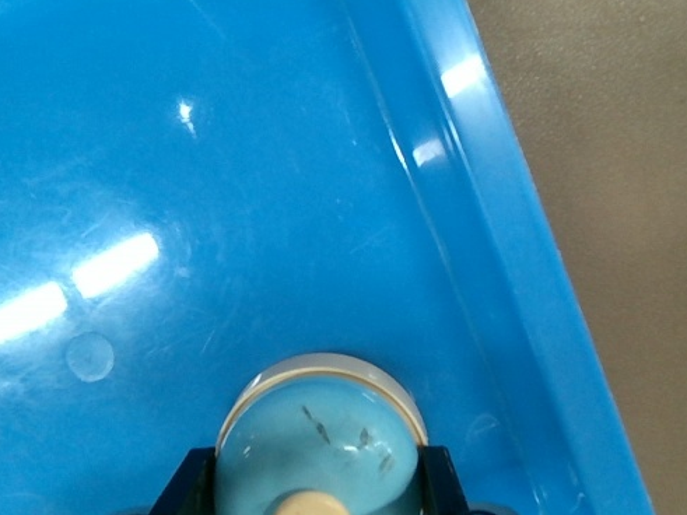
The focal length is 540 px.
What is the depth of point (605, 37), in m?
0.154
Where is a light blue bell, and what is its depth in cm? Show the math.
Pixel: (321, 484)
Edge pixels: (216, 470), (416, 479)
Apparent size = √((416 - 216)² + (479 - 470)²) = 200 px
Physical size ≈ 5.2 cm
Depth = focal length × physical size / apparent size = 540 × 5.2 / 200 = 14.0 cm
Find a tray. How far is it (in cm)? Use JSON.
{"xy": [182, 144], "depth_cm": 15.7}
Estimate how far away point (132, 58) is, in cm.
15.5
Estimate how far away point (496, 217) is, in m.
0.129
